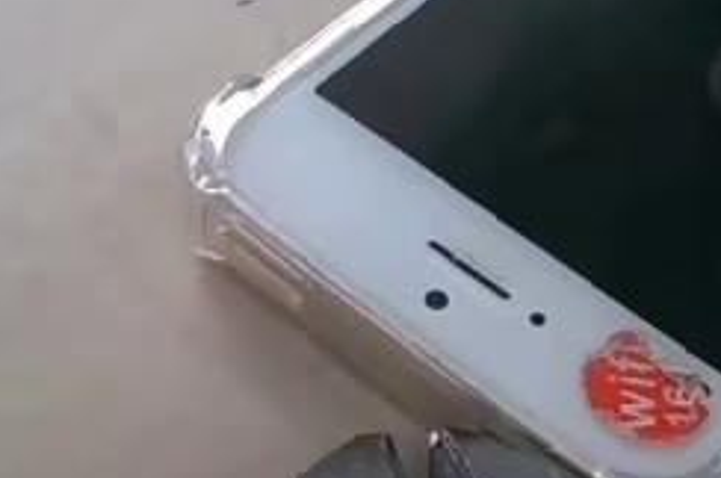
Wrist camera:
With pixel columns counted from the left edge, is the white smartphone's column minus the centre column positive or negative?
=> positive
If the camera pans steadily, which direction, right or left, keeps the white smartphone in view the longest?
=> right
